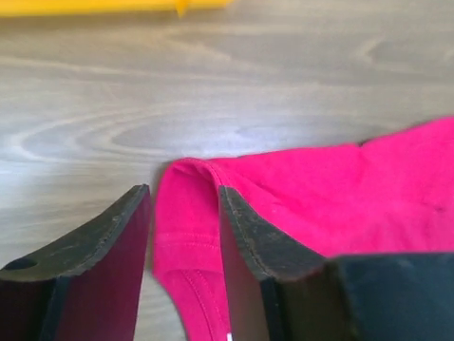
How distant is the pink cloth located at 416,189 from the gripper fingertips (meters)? 0.283 meters
